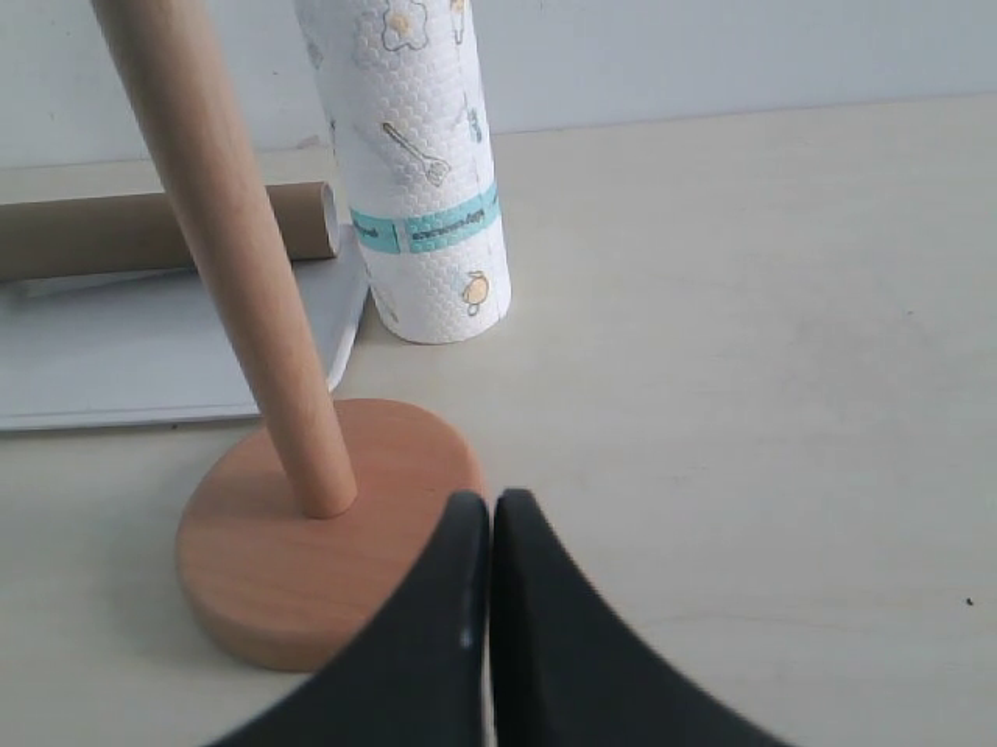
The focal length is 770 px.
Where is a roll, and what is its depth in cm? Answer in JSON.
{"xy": [418, 173], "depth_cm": 37.7}
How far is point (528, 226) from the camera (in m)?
0.532
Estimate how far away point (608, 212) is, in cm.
53.5
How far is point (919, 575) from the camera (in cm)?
28.6
